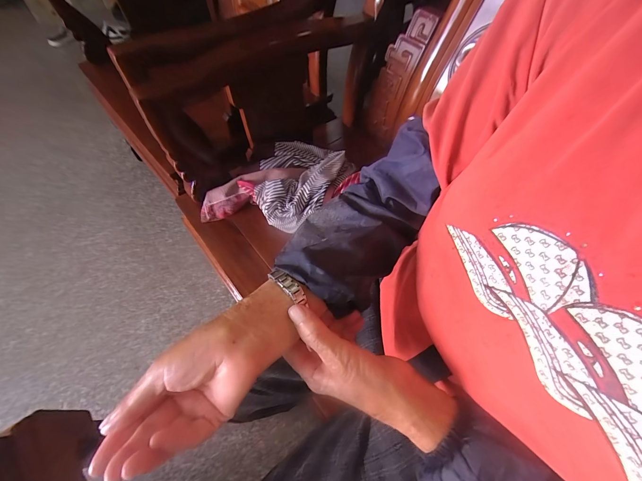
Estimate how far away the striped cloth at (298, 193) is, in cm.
65.6
